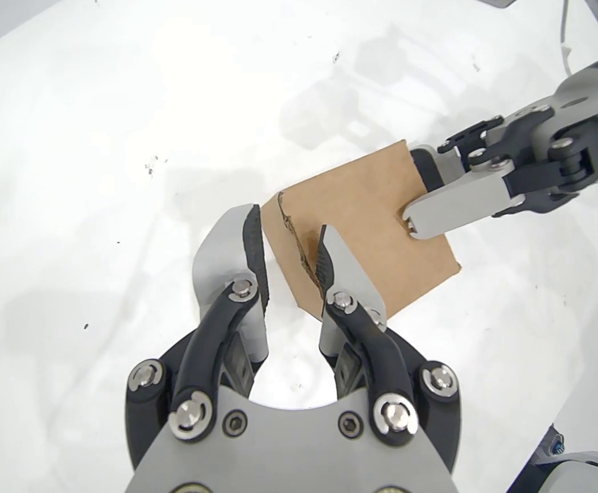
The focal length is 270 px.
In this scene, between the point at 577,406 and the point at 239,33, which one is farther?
the point at 577,406

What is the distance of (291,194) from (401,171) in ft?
0.23

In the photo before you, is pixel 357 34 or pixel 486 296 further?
pixel 486 296

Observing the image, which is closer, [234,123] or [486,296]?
[234,123]

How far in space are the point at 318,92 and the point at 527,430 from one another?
40.1 centimetres

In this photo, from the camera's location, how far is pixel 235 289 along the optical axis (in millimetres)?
85

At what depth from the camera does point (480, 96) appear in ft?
0.88

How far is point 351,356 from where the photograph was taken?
0.08 meters

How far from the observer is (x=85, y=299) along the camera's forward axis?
0.17 meters

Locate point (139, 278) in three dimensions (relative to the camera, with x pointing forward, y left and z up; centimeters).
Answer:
(17.8, 10.6, -2.1)

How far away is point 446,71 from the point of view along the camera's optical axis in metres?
0.26

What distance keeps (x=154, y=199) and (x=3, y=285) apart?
0.11 m

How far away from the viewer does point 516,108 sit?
284 mm

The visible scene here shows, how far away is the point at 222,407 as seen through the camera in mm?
62

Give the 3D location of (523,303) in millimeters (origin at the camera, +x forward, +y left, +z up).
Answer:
(280, -233, -59)

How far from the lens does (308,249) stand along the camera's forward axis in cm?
13.0

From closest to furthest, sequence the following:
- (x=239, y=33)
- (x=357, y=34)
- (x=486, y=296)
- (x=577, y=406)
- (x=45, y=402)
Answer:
(x=45, y=402), (x=239, y=33), (x=357, y=34), (x=486, y=296), (x=577, y=406)

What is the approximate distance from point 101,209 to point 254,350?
0.15 meters

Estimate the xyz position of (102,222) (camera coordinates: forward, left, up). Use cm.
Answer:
(17.2, 12.9, 1.6)

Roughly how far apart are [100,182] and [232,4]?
17.1 centimetres

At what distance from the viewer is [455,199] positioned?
0.13 m

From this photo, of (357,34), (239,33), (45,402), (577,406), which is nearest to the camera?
(45,402)

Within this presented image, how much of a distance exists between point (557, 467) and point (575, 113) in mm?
515
